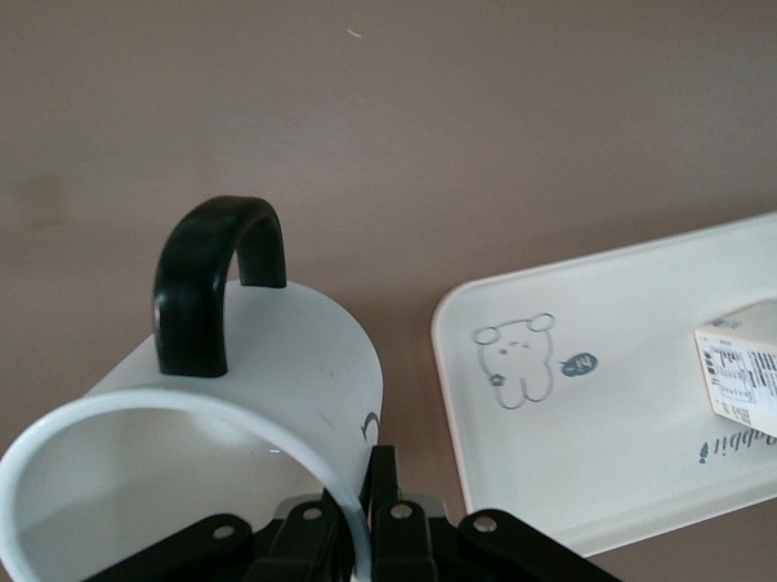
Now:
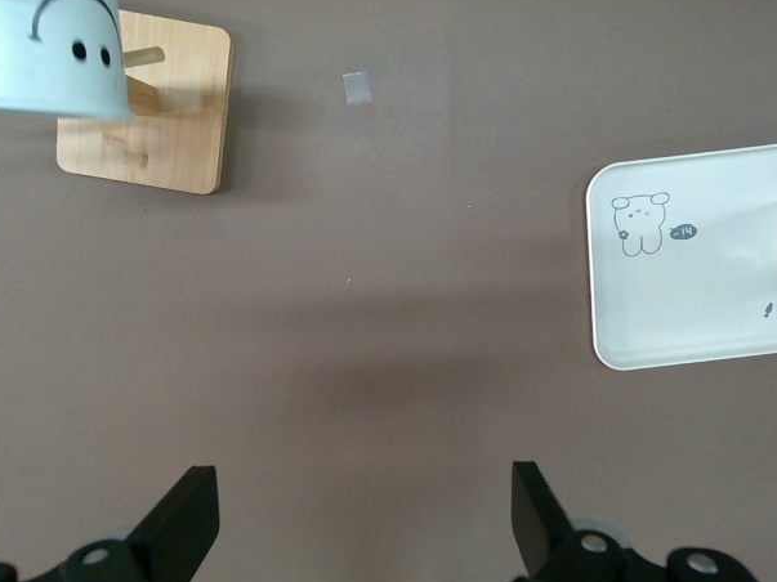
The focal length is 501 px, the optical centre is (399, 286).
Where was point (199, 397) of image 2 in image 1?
out of view
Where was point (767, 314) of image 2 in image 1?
[703, 459]
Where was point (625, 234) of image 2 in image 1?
[499, 380]
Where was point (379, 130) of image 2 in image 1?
[94, 262]
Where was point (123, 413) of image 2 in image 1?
out of view
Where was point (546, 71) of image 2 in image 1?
[354, 153]
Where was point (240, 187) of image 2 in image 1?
out of view
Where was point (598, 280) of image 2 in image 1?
[470, 449]
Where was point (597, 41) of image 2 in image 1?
[423, 107]
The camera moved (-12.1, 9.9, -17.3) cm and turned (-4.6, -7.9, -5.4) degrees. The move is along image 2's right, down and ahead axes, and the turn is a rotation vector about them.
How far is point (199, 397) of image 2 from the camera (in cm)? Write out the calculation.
Same point in image 1: out of view, so can't triangulate
Depth ≈ 55.0 cm
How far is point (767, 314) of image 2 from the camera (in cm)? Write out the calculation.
Same point in image 1: (703, 459)
Lens distortion: small
Corrected for the turn = (703, 459) rotated by (4.6, 7.9, 5.4) degrees = (778, 462)
Parallax in y = 462 - 314 = 148 px
Pixels from centre = 462 - 286 = 176 px
Depth = (focal length · move down - pixels from centre · move ahead) / parallax = (501 · 9.9 - 176 · (-17.3)) / 148 = (4959.9 - (-3044.8)) / 148 = 8004.7 / 148 = 54.1 cm
